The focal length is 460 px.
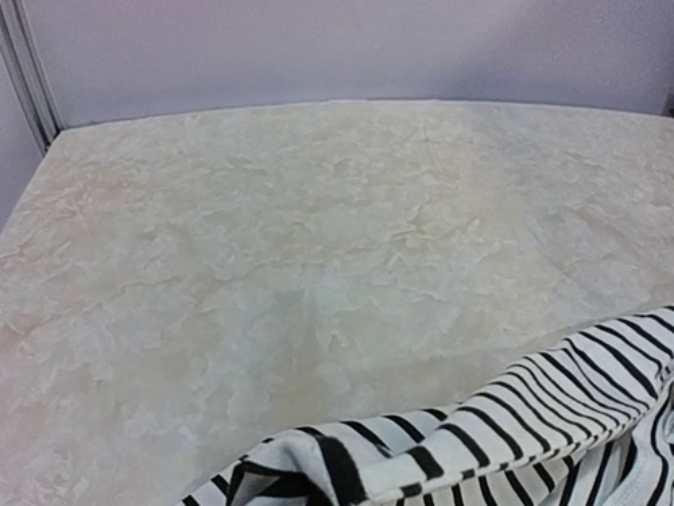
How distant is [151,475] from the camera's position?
227 millimetres

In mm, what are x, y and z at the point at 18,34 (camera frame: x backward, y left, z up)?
(-402, 369, 254)

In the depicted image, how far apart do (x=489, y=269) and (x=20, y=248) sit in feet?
1.32

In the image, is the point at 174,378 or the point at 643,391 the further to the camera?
the point at 174,378

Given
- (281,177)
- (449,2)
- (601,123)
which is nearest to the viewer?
(281,177)

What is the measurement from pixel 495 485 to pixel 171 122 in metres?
0.47

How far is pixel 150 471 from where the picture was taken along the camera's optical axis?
0.23 m

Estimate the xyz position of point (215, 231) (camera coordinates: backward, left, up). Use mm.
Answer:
(-359, 98, 17)

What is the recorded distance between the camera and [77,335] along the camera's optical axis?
0.954 feet

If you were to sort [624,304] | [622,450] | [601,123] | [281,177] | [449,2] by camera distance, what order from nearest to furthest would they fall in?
[622,450]
[624,304]
[281,177]
[449,2]
[601,123]

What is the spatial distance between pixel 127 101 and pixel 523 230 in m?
0.46

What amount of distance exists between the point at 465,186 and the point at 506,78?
0.693 feet

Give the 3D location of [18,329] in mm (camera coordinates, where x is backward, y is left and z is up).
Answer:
(-291, 245, -58)

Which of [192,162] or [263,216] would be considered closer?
[263,216]

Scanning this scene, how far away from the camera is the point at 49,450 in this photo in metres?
0.23

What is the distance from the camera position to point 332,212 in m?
0.37

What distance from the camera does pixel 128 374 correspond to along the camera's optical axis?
10.69 inches

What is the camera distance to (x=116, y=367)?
0.27 m

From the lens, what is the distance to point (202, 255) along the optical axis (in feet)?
1.12

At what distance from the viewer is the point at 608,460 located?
0.22 m

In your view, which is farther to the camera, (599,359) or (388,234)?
(388,234)

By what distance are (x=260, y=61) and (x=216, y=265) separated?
10.48 inches

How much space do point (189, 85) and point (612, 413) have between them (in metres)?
0.52
